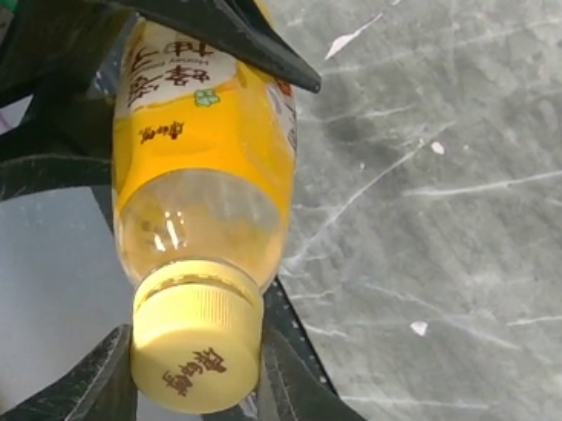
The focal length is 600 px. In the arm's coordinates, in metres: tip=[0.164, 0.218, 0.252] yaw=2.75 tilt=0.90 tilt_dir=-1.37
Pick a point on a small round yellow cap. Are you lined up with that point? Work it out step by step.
Small round yellow cap: at (196, 306)
Going straight down, the gripper lands at: (197, 339)
Offset right in the image ~ 0.010 m
Offset up in the image ~ 0.012 m
Image right, in the arm's axes = (cos(yaw), sin(yaw)) = (cos(2.75), sin(2.75)) = (-0.924, 0.382)
Image up, in the arm's axes = (-sin(yaw), cos(yaw)) = (-0.382, -0.924)
Move = offset right * image right + offset up * image up = 0.010 * (-0.924, 0.382) + 0.012 * (-0.382, -0.924) = (-0.014, -0.007) m
New position = tip + move = (0.164, 0.218) + (-0.014, -0.007) = (0.150, 0.211) m
Length of the move = sqrt((-0.014)**2 + (-0.007)**2) = 0.016 m
Lined up (within 0.02 m)? 0.016 < 0.02, so yes
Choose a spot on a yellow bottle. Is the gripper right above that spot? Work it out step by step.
Yellow bottle: at (202, 123)
Going straight down, the gripper lands at: (197, 339)
Offset right in the image ~ -0.021 m
Offset up in the image ~ 0.054 m
Image right, in the arm's axes = (cos(yaw), sin(yaw)) = (cos(2.75), sin(2.75)) = (-0.924, 0.382)
Image up, in the arm's axes = (-sin(yaw), cos(yaw)) = (-0.382, -0.924)
Move = offset right * image right + offset up * image up = -0.021 * (-0.924, 0.382) + 0.054 * (-0.382, -0.924) = (-0.001, -0.058) m
New position = tip + move = (0.164, 0.218) + (-0.001, -0.058) = (0.163, 0.160) m
Length of the move = sqrt((-0.001)**2 + (-0.058)**2) = 0.058 m
Lined up (within 0.02 m)? 0.058 >= 0.02, so no
